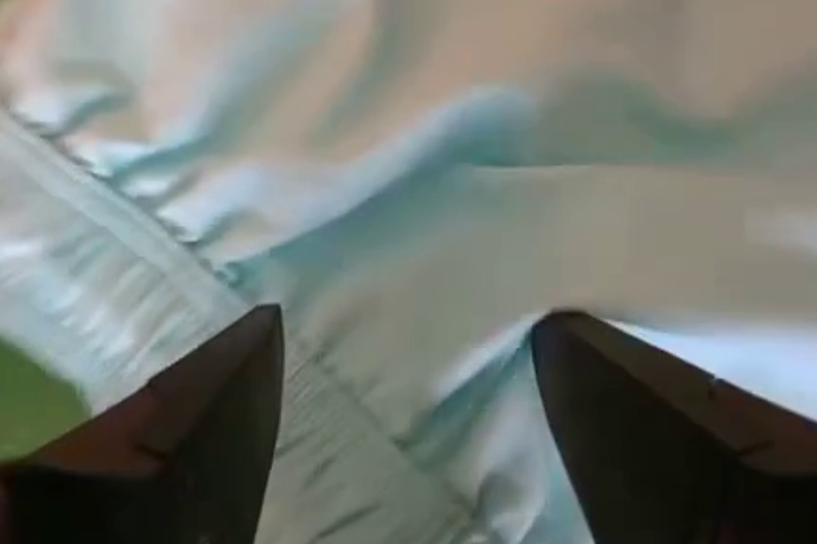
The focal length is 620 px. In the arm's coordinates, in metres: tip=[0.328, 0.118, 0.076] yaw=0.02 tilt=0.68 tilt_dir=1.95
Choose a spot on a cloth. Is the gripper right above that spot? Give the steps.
Cloth: pixel (428, 116)
Spot straight below the gripper: (454, 366)
Gap right in the picture ≈ -0.004 m
Gap up in the picture ≈ 0.073 m
Picture right, in the arm's axes = (cos(yaw), sin(yaw)) = (cos(0.02), sin(0.02)) = (1.000, 0.020)
Picture up, in the arm's axes = (-sin(yaw), cos(yaw)) = (-0.020, 1.000)
Move = gap right · picture right + gap up · picture up = -0.004 · (1.000, 0.020) + 0.073 · (-0.020, 1.000) = (-0.005, 0.073) m
New position = tip + move = (0.328, 0.118) + (-0.005, 0.073) = (0.323, 0.191) m
Distance to move = √((-0.005)² + 0.073²) = 0.073 m
Lined up (within 0.02 m)? 0.073 ≥ 0.02, so no
